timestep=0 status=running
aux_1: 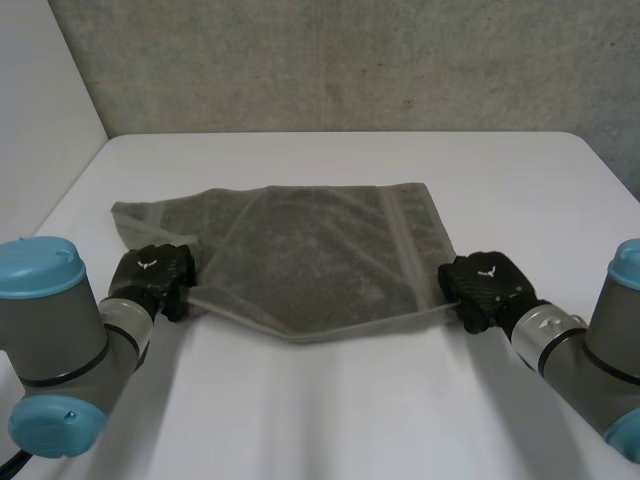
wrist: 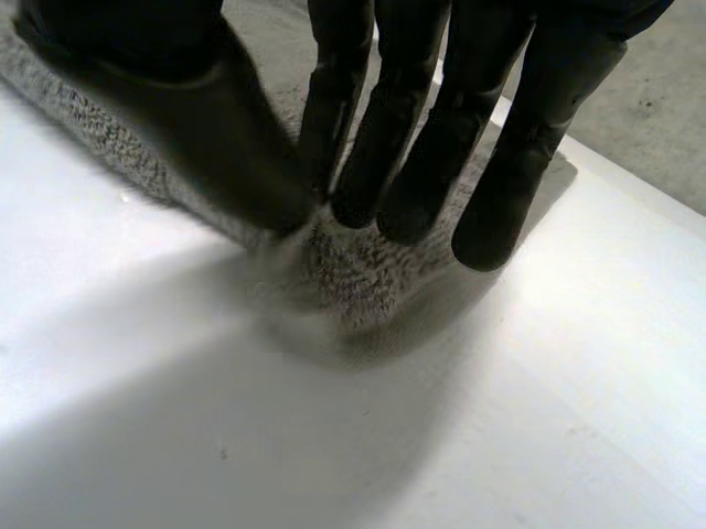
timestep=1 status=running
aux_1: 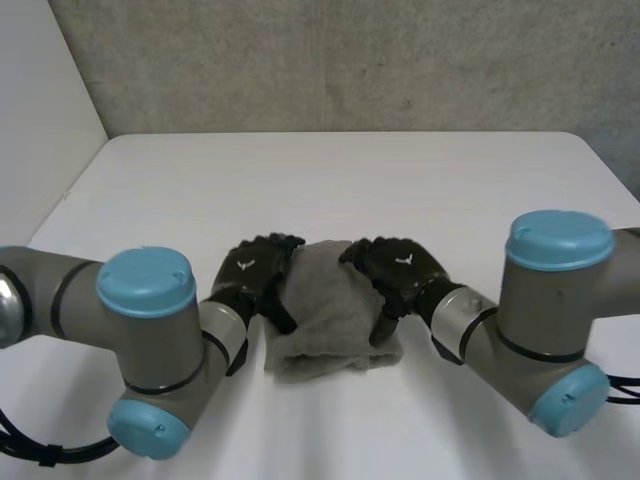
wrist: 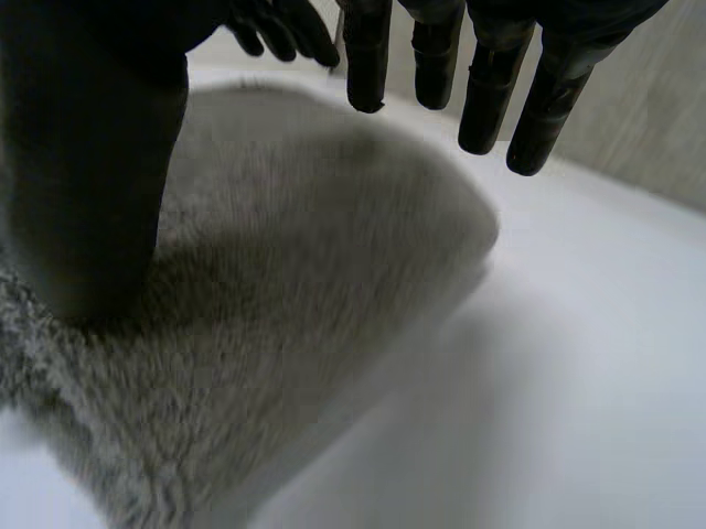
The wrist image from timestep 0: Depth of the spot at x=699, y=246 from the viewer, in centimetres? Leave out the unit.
45.1
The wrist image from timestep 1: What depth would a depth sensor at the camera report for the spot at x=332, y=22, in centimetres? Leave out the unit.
85.5
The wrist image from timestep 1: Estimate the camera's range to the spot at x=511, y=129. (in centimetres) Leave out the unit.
67.2
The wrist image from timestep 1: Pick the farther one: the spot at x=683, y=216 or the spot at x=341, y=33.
spot at x=341, y=33
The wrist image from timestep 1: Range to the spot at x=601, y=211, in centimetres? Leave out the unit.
47.9
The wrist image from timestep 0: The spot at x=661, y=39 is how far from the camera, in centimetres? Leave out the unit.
51.8
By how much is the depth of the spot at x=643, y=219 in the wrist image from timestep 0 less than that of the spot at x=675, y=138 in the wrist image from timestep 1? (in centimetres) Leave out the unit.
7.9
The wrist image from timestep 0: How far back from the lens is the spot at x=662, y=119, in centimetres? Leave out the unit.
53.8
